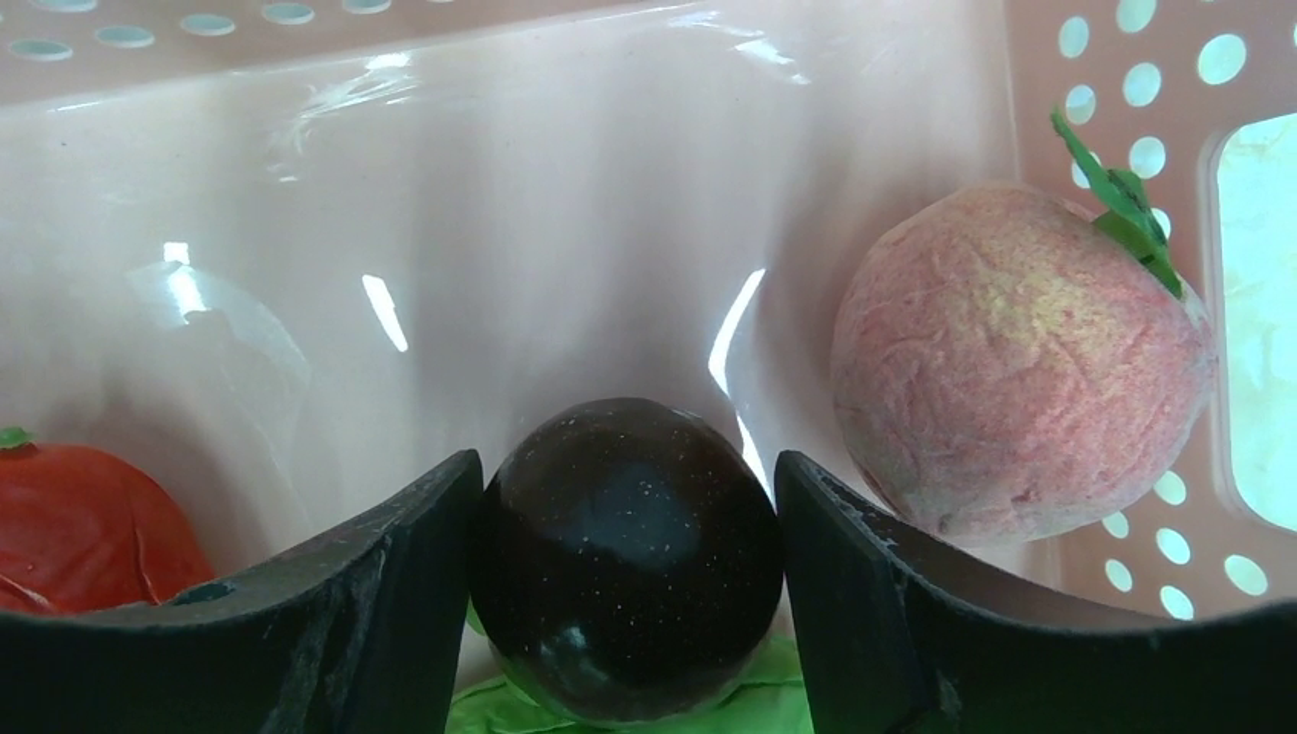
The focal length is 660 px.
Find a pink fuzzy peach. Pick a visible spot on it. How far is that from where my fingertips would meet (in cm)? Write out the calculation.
Where the fingertips would meet: pixel (631, 462), depth: about 14.9 cm
Pink fuzzy peach: pixel (1017, 360), depth: about 10.8 cm
Forward = object depth - fingertip depth = 10.8 - 14.9 = -4.1 cm
Right of the fingertips: about 6.5 cm
Down from the fingertips: about -2.2 cm
Total distance = sqrt(forward^2 + right^2 + down^2) = sqrt((-4.1)^2 + 6.5^2 + (-2.2)^2) = 8.0 cm
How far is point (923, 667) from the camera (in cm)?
7.1
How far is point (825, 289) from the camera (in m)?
0.17
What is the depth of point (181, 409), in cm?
15.3
